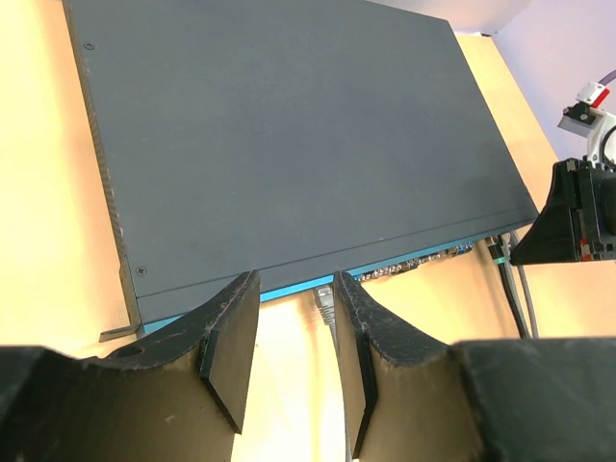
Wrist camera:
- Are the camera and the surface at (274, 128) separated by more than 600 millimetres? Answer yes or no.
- No
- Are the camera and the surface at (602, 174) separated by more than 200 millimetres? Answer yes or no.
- Yes
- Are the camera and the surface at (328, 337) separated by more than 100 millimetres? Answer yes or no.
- Yes
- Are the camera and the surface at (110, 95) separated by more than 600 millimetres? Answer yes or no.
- No
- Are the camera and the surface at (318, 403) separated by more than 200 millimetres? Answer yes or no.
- Yes
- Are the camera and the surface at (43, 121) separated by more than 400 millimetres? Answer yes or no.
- No
